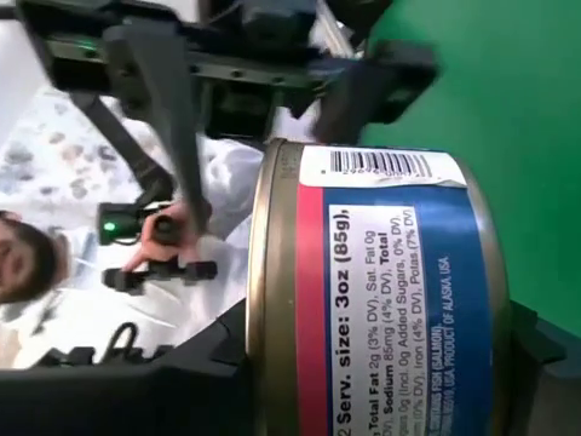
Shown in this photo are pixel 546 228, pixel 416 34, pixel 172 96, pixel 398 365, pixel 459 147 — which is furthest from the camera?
pixel 416 34

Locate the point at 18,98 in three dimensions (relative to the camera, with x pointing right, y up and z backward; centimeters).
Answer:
(-92.1, 40.7, -143.6)

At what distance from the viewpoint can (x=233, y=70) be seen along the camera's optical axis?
6.88 inches

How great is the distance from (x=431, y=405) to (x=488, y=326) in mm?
16

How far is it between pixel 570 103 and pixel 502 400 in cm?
20.1

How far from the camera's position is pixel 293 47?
18.1 cm

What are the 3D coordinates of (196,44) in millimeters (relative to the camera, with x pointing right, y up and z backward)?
(-39, 74, -172)

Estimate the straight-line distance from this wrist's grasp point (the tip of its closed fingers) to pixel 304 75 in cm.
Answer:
11.2

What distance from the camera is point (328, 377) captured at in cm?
6.2

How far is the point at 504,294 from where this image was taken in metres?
0.065

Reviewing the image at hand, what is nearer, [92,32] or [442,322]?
[442,322]

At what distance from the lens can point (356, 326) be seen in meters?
0.063

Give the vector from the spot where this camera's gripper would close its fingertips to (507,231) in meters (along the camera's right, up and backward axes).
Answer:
(0.100, 0.011, -0.102)

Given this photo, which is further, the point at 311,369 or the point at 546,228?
the point at 546,228

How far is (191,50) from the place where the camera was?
17.2cm

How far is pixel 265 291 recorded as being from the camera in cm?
6.6

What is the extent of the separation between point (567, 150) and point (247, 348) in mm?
205

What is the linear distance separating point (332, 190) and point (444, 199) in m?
0.022

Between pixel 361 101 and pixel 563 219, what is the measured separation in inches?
4.54

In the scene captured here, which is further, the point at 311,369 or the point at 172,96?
the point at 172,96

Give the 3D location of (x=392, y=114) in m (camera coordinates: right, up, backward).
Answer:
(0.053, 0.054, -0.199)

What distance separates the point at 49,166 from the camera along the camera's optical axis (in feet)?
4.007

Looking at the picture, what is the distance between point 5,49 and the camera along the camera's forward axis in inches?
58.83

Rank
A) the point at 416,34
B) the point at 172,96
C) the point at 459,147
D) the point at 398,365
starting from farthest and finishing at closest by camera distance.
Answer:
the point at 416,34, the point at 459,147, the point at 172,96, the point at 398,365

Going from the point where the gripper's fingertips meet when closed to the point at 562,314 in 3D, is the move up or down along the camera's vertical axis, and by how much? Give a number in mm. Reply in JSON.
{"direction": "down", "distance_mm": 25}

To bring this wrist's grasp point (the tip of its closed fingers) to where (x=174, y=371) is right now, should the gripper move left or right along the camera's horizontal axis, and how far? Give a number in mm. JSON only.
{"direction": "left", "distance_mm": 34}

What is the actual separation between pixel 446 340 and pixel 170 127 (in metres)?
0.128
